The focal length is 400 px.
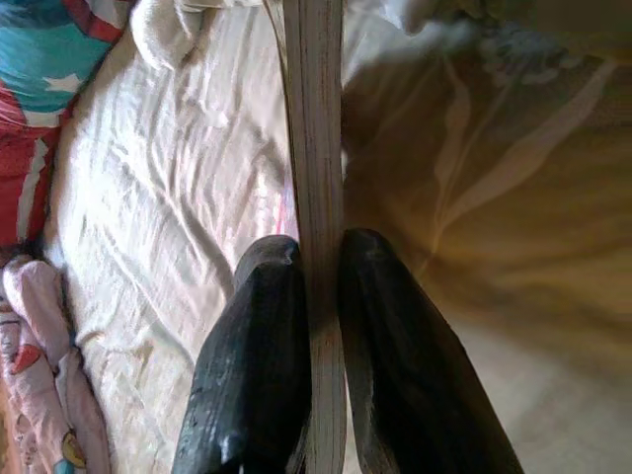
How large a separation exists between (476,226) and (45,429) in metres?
0.767

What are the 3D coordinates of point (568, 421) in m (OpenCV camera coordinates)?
(0.111, 0.082, 0.170)

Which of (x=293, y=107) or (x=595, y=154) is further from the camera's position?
(x=595, y=154)

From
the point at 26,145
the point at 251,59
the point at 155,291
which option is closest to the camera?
the point at 251,59

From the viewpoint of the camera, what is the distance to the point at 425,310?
66 mm

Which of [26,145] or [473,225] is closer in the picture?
[473,225]

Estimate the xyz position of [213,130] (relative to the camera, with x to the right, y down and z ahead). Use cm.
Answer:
(-10.4, -10.7, 40.8)

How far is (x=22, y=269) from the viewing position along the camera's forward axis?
0.810m

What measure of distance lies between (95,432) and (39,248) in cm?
51.8

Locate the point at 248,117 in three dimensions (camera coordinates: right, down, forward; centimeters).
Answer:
(-6.0, -10.7, 36.2)

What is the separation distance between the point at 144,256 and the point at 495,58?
19.17 inches

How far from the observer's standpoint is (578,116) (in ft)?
0.538

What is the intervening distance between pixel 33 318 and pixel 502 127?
0.879 meters

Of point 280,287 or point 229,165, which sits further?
point 229,165

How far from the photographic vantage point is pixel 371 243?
8.1cm

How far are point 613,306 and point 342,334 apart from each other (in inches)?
5.41

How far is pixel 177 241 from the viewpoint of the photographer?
46.8 centimetres

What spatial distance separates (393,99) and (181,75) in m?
0.312

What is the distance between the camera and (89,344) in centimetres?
71.5

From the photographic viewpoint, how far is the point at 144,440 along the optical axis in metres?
0.539

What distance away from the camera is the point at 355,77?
0.845 ft

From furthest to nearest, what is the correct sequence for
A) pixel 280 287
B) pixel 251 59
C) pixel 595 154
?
pixel 251 59 > pixel 595 154 > pixel 280 287

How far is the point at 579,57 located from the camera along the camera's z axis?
162mm
